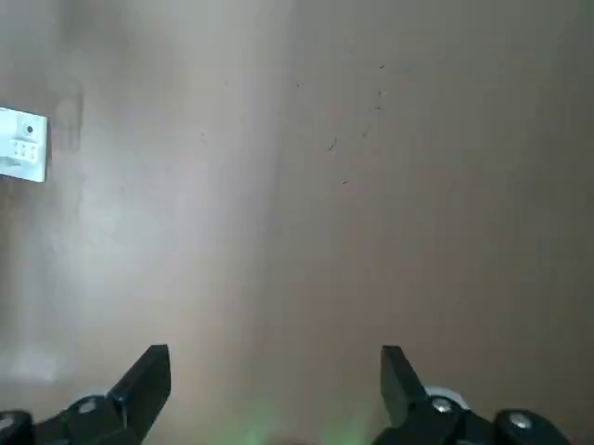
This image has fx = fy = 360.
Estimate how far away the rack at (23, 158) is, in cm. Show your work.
Physical size ≈ 10.0 cm
Opposite edges: (24, 112), (24, 179)
Apparent size = 179 − 112 = 67 px
Distance = focal length × physical size ÷ apparent size = 360 × 10.0 ÷ 67 = 53.7 cm
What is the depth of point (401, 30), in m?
0.496
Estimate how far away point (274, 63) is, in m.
0.510
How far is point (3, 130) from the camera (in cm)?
52.5
